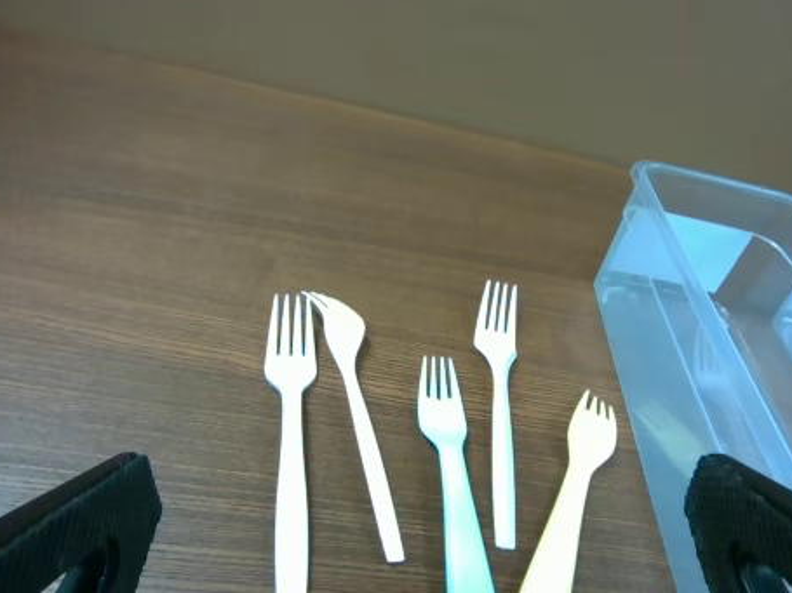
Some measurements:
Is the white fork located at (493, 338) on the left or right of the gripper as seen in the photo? right
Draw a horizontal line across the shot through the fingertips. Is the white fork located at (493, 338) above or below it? above
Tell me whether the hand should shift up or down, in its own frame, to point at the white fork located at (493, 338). down
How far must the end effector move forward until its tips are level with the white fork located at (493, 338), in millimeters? 231
